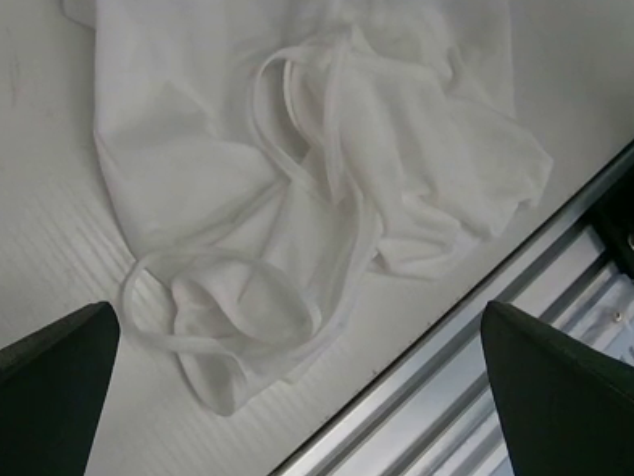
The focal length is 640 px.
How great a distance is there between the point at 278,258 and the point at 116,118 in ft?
0.339

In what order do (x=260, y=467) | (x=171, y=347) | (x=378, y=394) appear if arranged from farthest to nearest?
(x=378, y=394), (x=260, y=467), (x=171, y=347)

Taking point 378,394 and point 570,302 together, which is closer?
point 378,394

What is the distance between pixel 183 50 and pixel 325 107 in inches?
3.07

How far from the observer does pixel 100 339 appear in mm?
139

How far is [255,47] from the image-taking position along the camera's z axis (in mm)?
342

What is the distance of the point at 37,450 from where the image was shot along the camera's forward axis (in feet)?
0.351

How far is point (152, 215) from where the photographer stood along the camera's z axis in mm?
308

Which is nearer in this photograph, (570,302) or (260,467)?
(260,467)

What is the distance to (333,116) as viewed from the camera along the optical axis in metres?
0.325

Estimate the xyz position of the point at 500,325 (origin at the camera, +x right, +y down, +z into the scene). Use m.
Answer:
(0.040, 0.019, 0.139)

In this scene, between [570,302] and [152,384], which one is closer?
[152,384]

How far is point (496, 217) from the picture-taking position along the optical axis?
38.2 centimetres

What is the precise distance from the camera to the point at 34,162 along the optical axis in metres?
0.298

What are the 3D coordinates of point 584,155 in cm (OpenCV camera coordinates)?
(18.5, -5.7, 43.9)

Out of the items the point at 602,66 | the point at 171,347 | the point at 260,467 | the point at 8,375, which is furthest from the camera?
the point at 602,66

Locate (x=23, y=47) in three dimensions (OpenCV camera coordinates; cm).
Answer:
(-14.2, -9.2, 30.1)

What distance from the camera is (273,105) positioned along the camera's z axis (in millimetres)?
341

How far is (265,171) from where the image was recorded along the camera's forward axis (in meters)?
0.337

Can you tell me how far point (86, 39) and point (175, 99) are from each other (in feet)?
0.171

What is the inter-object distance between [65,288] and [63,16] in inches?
5.29

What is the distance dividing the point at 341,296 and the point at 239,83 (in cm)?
12.7

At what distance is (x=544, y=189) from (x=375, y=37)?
0.520ft
